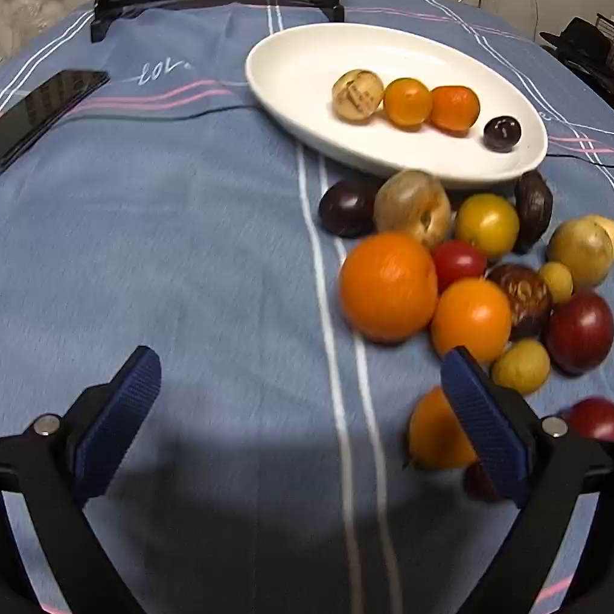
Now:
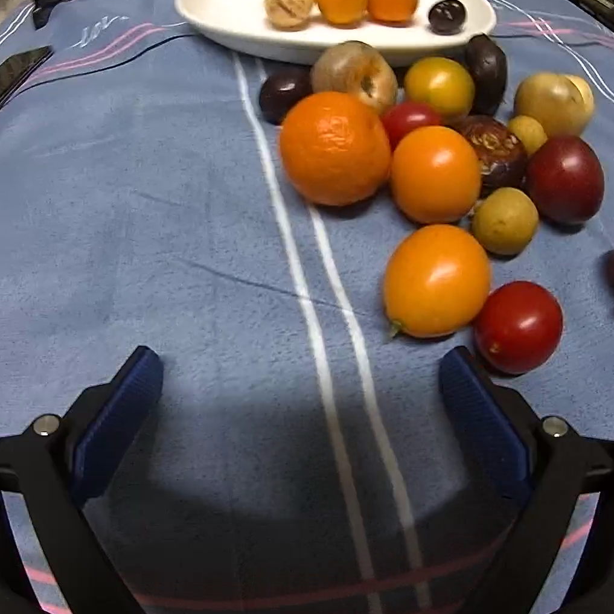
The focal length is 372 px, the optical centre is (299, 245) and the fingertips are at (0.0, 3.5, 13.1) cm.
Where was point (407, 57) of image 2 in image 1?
[463, 185]
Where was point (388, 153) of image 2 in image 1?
[435, 298]
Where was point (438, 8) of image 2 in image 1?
[495, 124]
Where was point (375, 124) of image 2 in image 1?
[430, 272]
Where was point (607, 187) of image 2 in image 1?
out of view
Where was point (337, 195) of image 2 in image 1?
[383, 331]
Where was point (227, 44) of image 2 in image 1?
[293, 133]
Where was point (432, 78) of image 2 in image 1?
[484, 217]
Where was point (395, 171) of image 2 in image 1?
[438, 316]
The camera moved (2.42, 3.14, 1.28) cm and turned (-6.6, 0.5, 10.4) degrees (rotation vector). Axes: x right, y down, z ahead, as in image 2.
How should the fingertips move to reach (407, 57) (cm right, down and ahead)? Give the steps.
Match in image 1: (463, 185)
Lens distortion: too large to triangulate
Depth ≈ 18.4 cm
Right of the camera ≈ 6.1 cm
Down from the camera ≈ -10.6 cm
Offset = (right, down, depth) - fingertips = (6.1, -10.6, 18.4) - (0.0, 3.5, 13.1) = (6.1, -14.1, 5.3) cm
If I closed now, would that point be between the fingertips? no
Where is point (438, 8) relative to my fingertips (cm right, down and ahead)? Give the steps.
Match in image 1: (495, 124)
Lens distortion: too large to triangulate
Depth ≈ 22.5 cm
Right of the camera ≈ 10.5 cm
Down from the camera ≈ -17.9 cm
Offset = (right, down, depth) - fingertips = (10.5, -17.9, 22.5) - (0.0, 3.5, 13.1) = (10.5, -21.4, 9.4) cm
If I closed now, would that point be between the fingertips? no
